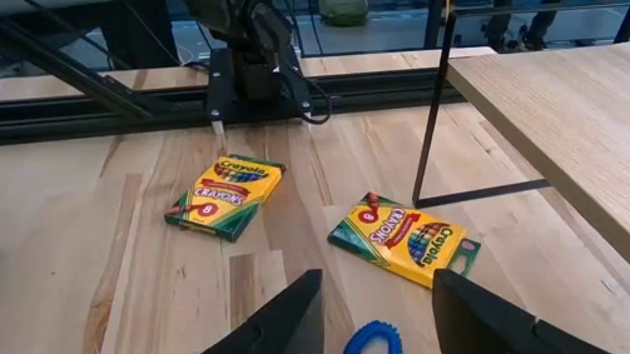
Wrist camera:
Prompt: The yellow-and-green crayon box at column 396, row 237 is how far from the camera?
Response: around 35 centimetres

